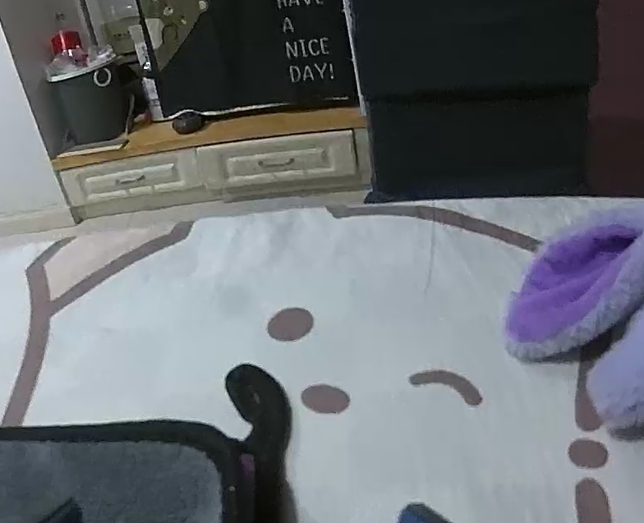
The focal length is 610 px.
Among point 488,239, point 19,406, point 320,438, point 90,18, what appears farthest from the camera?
point 90,18

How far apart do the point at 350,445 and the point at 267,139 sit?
1.691 metres

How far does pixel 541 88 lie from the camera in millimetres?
878

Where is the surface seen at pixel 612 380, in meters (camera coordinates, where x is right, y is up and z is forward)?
(0.096, -0.035, 0.181)

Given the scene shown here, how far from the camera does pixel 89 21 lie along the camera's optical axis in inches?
80.12

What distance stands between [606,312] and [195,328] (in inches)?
6.57

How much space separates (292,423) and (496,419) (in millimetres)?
71

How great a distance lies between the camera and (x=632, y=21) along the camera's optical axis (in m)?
1.313

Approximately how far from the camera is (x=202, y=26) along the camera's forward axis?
1740mm

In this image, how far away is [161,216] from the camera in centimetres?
195.0

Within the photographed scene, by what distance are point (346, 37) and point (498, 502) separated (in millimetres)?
1713

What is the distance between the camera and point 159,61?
180.9 centimetres

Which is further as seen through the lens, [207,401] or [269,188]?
[269,188]

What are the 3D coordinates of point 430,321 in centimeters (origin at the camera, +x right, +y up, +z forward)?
(4.4, -2.3, 24.4)

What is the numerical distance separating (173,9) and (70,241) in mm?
1598

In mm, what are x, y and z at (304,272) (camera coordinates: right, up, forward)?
(-8, -5, 282)

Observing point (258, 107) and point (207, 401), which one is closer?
point (207, 401)

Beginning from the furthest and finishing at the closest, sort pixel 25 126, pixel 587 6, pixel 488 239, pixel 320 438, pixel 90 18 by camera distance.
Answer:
pixel 90 18
pixel 25 126
pixel 587 6
pixel 488 239
pixel 320 438

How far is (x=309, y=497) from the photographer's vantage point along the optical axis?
0.592ft

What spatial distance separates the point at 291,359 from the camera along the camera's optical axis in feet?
0.771

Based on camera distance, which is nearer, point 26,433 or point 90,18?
point 26,433

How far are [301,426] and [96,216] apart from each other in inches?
77.87

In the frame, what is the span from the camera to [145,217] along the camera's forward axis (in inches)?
77.61
